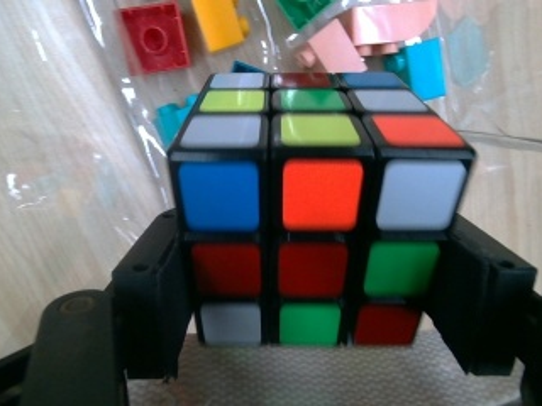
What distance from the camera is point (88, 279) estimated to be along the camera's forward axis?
0.251m

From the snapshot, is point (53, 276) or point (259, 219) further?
point (53, 276)

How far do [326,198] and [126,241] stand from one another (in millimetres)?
204

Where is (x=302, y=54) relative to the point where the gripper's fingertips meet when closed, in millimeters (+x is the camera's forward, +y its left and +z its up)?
(84, -8, 86)

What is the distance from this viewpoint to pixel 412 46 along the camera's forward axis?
0.200m

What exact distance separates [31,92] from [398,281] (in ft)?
0.732

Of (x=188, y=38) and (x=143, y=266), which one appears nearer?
(x=143, y=266)

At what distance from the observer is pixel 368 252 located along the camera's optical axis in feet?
0.257

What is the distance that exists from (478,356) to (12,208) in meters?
0.257

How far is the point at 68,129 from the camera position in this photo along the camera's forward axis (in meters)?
0.218

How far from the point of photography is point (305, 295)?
0.279 feet

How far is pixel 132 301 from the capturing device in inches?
2.65

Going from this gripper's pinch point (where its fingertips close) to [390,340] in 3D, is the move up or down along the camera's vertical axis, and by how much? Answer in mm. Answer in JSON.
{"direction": "down", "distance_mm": 28}

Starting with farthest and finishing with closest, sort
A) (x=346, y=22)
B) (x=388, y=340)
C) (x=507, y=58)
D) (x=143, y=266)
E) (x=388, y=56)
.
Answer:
(x=507, y=58) → (x=388, y=56) → (x=346, y=22) → (x=388, y=340) → (x=143, y=266)

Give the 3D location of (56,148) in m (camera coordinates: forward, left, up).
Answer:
(0.221, 0.129, 0.033)

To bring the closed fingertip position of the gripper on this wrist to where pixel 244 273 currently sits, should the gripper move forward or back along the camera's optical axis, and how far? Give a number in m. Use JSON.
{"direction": "back", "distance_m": 0.031}

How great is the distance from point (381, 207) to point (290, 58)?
173 millimetres

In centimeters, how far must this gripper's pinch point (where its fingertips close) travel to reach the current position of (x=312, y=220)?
3.6

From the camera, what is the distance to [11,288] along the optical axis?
0.245 m

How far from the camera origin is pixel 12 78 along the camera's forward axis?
0.674ft

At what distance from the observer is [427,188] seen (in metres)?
0.072

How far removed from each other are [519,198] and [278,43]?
0.216 m

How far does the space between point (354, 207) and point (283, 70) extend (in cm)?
17.1

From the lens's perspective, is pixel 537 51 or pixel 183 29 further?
pixel 537 51

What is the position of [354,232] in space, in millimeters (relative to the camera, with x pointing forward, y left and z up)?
(78, -18, -6)

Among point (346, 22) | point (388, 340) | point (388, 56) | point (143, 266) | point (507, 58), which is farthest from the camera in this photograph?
point (507, 58)

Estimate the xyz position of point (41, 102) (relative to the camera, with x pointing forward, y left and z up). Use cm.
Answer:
(21.1, 13.2, 5.8)
